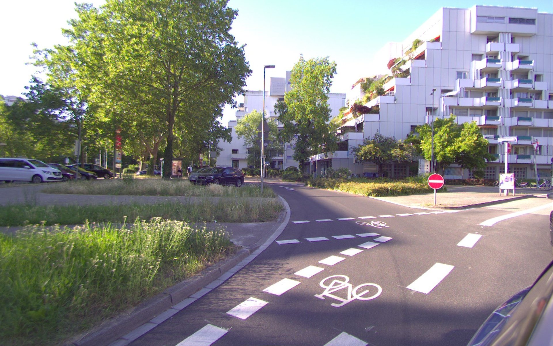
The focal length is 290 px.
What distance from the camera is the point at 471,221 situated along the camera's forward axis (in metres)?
8.03

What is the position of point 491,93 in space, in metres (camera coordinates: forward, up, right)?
(46.16, 11.76, 35.28)

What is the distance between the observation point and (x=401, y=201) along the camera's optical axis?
12597 mm

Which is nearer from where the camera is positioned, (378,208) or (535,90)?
(378,208)

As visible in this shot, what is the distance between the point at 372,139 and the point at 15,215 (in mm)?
37641

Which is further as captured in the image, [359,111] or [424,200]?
[359,111]

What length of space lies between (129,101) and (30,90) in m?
11.8

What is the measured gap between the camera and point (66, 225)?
21.0ft

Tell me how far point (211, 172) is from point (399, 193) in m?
13.4

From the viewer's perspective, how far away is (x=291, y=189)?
788 inches

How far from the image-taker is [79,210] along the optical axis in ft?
24.8

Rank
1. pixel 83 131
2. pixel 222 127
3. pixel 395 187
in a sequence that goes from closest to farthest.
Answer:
pixel 395 187 → pixel 83 131 → pixel 222 127

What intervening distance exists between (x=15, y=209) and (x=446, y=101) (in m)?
49.8

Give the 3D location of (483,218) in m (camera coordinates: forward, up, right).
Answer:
(8.36, -1.38, 6.14)

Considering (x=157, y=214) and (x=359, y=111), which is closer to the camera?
(x=157, y=214)

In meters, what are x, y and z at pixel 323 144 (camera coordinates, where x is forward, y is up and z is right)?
(46.34, 4.01, 8.28)

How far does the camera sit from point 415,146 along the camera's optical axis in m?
37.5

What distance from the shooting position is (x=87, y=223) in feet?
22.0

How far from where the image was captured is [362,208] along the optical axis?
10372mm

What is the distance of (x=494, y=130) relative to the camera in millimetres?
44878

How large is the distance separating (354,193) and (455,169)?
39.8 meters

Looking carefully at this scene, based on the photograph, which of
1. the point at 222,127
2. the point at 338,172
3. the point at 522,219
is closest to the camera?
the point at 522,219

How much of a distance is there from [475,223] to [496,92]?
49.6 metres
